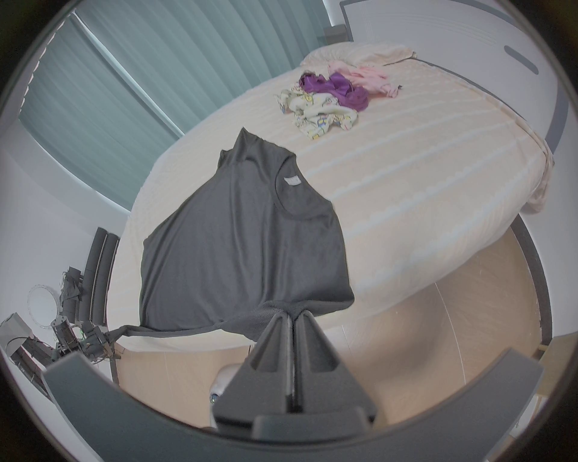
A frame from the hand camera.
[request] Relative to the camera, is point (373, 98) nearer than point (288, 300)? Return a boolean.
[reply] False
[request] Check which of point (240, 297) and point (405, 258) is farther from the camera.
[reply] Point (240, 297)
[request] I'd like the distance from the camera to point (322, 154).
[reply] 12.6 inches
